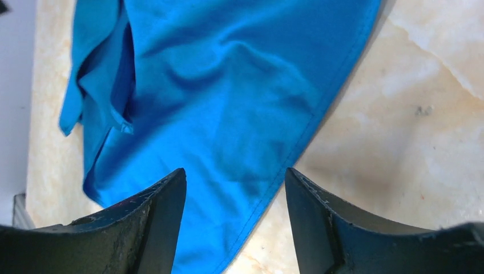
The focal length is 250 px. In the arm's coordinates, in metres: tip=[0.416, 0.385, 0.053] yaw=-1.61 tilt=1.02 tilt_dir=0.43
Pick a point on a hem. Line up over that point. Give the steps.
Hem: at (297, 154)
Where the gripper would land: (259, 168)
Gap right in the picture ~ 0.028 m
Gap up in the picture ~ 0.010 m
Picture right, in the arm's axes = (cos(yaw), sin(yaw)) = (cos(-1.61), sin(-1.61)) = (-0.039, -0.999)
Picture up, in the arm's axes = (-sin(yaw), cos(yaw)) = (0.999, -0.039)
Move = gap right * picture right + gap up * picture up = 0.028 * (-0.039, -0.999) + 0.010 * (0.999, -0.039) = (0.009, -0.028) m
New position = tip + move = (0.416, 0.385) + (0.009, -0.028) = (0.425, 0.357) m
Length of the move = sqrt(0.009**2 + (-0.028)**2) = 0.029 m
Already lined up (within 0.02 m)? 0.029 >= 0.02, so no
